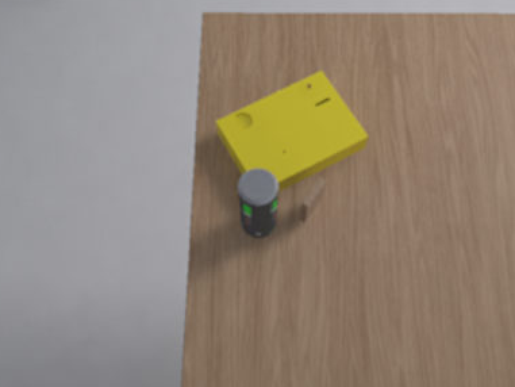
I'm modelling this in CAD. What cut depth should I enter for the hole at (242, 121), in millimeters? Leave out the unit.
6
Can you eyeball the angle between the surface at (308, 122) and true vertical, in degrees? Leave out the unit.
90
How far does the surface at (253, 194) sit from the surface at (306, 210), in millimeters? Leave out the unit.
114
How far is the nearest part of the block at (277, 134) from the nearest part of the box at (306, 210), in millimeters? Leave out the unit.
32
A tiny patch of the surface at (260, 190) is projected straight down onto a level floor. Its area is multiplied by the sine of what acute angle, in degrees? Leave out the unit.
90
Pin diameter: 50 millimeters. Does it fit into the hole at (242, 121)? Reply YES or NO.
NO.
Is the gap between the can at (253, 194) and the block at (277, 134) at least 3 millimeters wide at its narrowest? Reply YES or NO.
YES.
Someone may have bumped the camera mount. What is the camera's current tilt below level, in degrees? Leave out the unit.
66
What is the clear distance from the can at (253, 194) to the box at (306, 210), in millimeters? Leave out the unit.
34
